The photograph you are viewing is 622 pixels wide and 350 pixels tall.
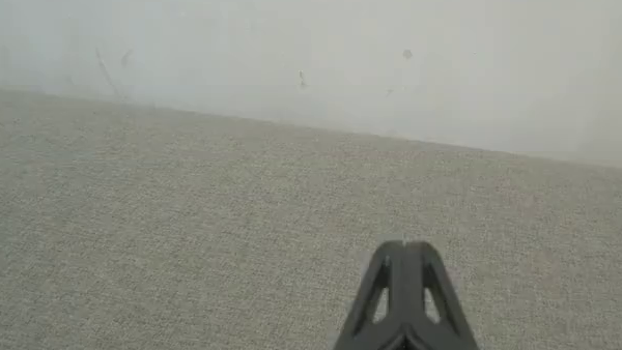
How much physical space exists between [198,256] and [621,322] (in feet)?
0.843

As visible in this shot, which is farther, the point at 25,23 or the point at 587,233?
the point at 25,23

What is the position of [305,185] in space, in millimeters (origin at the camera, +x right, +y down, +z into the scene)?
(-4, 8, 399)

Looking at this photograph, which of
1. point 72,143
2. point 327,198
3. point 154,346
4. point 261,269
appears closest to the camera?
point 154,346

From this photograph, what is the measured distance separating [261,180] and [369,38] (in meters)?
0.248

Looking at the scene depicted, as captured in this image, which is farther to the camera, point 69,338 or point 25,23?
point 25,23

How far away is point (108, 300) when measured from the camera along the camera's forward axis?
302mm

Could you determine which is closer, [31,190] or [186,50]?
[31,190]

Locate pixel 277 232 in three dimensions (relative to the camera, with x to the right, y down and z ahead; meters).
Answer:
(-0.022, 0.038, 0.348)

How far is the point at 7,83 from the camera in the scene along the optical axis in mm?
773

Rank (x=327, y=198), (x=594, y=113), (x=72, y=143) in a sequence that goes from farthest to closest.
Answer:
1. (x=594, y=113)
2. (x=72, y=143)
3. (x=327, y=198)

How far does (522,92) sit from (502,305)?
0.334 m

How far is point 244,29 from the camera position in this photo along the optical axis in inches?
24.16

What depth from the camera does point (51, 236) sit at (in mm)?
350

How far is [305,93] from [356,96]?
0.207ft

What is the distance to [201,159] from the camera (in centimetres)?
43.7

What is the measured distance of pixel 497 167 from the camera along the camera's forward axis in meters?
0.431

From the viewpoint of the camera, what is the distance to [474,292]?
0.293 metres

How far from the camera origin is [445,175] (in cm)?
41.5

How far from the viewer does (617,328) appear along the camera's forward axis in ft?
0.873

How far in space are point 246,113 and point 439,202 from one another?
1.185 feet

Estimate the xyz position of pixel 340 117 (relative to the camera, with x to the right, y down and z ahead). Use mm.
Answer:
(36, -71, 637)

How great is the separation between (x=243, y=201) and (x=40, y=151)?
0.184 metres
